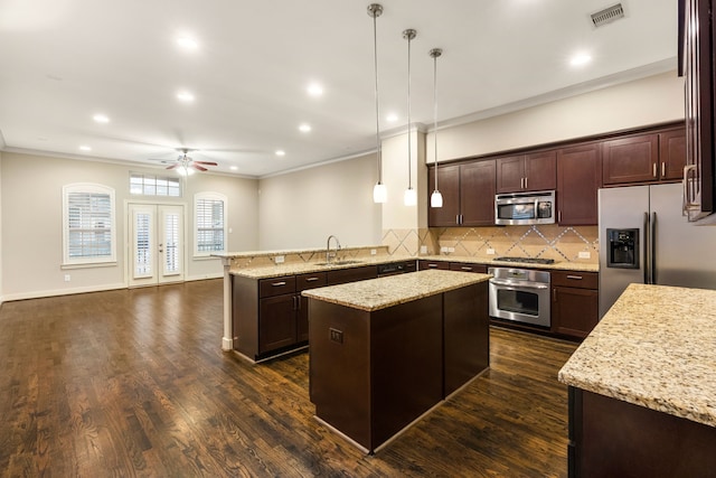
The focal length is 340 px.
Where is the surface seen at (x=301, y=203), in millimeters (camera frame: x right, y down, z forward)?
(-1454, -921, 8656)

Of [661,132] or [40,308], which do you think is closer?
[661,132]

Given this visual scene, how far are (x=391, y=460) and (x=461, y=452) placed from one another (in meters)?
0.43

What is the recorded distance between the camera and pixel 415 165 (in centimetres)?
529

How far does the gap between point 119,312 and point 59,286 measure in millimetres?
2662

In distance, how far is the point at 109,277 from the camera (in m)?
7.45

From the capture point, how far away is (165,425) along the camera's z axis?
2.31m

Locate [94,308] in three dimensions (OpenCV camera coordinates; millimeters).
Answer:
(-4519, 1190, 5770)

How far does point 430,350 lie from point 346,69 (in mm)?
2847

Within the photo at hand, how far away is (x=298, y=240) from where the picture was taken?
881cm

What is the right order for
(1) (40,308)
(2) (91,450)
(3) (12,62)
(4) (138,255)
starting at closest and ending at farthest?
(2) (91,450) < (3) (12,62) < (1) (40,308) < (4) (138,255)

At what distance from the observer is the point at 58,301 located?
6336 millimetres

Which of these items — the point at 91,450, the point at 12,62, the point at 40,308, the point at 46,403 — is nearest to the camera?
the point at 91,450

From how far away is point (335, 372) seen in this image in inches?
86.8

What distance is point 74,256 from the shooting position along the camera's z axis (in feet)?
23.2

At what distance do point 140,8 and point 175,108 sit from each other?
2.17 meters

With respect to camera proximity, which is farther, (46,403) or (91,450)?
(46,403)

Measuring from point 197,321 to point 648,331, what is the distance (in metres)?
5.07

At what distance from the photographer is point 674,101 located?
135 inches

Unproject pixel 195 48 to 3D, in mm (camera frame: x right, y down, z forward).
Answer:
(-1475, -1723, 3047)

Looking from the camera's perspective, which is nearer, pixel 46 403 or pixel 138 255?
pixel 46 403

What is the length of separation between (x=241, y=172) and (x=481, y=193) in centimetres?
694

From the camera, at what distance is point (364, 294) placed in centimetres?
223
